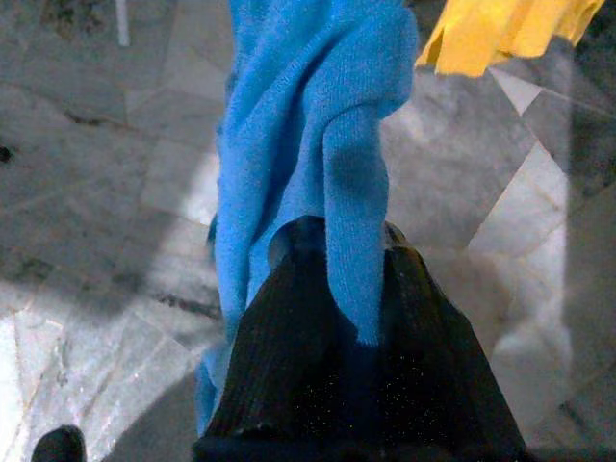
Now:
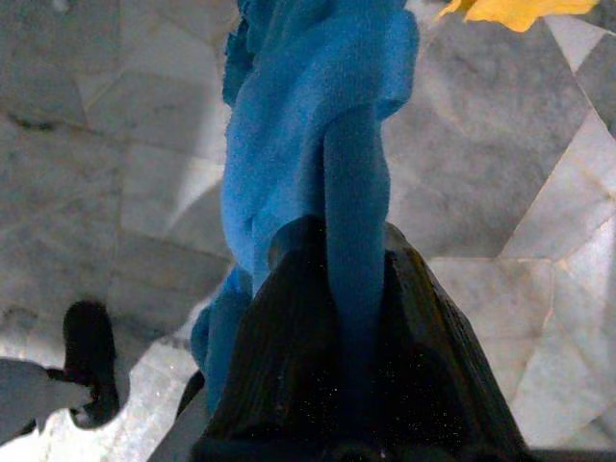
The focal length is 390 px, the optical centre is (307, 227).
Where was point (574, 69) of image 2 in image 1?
[520, 112]
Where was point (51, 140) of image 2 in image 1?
[95, 132]
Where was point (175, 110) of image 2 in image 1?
[199, 118]
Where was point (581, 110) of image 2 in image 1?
[529, 141]
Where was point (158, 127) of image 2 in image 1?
[183, 129]
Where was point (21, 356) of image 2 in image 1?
[30, 302]
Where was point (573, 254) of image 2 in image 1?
[532, 255]
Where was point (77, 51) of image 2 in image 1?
[128, 73]
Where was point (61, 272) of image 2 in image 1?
[82, 234]
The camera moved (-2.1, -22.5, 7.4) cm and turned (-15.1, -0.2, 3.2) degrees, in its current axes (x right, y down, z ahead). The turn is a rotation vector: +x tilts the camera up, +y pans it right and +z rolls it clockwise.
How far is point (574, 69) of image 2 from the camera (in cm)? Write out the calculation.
In image 1: (520, 112)
Lens distortion: small
Without the rotation = (520, 112) rotated by (15.1, 0.2, -3.2) degrees = (539, -27)
Shift in y = -27 - 69 = -96 px
Pixels from centre = -27 - 227 = -254 px
Depth = (focal length × move down - pixels from centre × move ahead) / shift = (390 × (-22.5) - (-254) × 7.4) / (-96) = (-8775 - (-1879.6)) / (-96) = -6895.4 / (-96) = 71.8 cm
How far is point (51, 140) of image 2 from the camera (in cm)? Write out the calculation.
In image 1: (95, 132)
Lens distortion: small
Without the rotation = (95, 132) rotated by (15.1, 0.2, -3.2) degrees = (66, 27)
Shift in y = 27 - 140 = -113 px
Pixels from centre = 27 - 227 = -200 px
Depth = (focal length × move down - pixels from centre × move ahead) / shift = (390 × (-22.5) - (-200) × 7.4) / (-113) = (-8775 - (-1480)) / (-113) = -7295 / (-113) = 64.6 cm
